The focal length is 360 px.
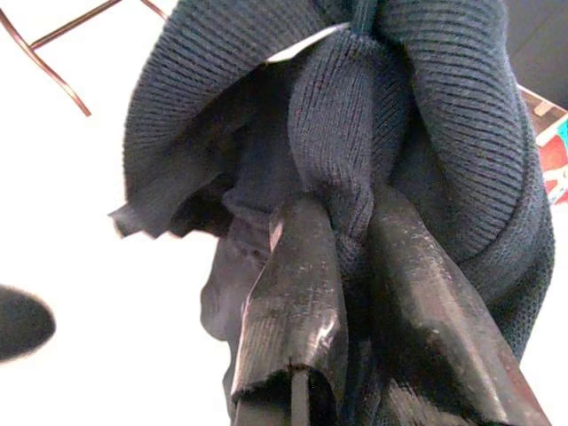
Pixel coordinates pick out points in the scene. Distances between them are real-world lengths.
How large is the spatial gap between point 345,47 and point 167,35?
3.5 centimetres

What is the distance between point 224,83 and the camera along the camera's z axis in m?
0.073

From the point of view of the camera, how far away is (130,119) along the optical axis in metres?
0.081

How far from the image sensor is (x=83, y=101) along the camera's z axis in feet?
2.775

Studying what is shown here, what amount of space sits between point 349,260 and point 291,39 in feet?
0.151

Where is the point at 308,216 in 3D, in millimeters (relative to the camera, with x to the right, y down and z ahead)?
(5, 1, 71)

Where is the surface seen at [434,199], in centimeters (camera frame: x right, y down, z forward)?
(3.6, -0.3, 8.6)

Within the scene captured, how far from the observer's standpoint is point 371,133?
0.082m

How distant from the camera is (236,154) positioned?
0.406ft

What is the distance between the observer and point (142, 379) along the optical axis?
65.0cm

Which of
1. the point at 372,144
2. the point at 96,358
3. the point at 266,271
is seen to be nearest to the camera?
the point at 266,271

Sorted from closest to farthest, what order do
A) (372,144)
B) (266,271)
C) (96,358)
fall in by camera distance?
(266,271) → (372,144) → (96,358)

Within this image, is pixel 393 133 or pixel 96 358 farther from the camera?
pixel 96 358

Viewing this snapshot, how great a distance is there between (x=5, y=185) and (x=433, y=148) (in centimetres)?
88.7

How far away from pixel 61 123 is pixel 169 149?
2.899 ft

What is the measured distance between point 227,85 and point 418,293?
0.054m

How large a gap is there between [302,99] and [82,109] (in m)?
0.931

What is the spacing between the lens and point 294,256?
0.062m

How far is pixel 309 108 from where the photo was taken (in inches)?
3.01

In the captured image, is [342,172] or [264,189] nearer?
[342,172]

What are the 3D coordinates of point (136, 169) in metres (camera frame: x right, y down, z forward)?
(-0.041, -0.011, 0.098)

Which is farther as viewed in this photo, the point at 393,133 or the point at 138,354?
the point at 138,354

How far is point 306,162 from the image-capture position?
0.079 metres
